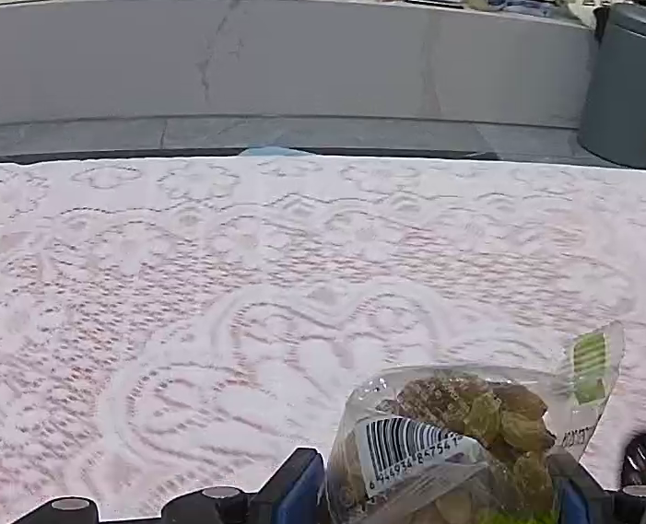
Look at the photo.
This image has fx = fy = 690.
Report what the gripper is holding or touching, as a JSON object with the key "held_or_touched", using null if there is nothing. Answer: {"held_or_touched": "clear plastic bag of dried fruit"}
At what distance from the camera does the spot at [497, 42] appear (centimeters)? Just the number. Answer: 168.8
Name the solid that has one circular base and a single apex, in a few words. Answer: A cone
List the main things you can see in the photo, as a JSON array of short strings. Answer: ["clear bag of dried fruit", "lace tablecloth", "gripper fingers", "gray bin-like container", "gray marbled surface"]
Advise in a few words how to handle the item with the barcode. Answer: Grip gently to avoid tearing it.
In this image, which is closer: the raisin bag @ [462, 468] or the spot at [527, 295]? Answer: raisin bag @ [462, 468]
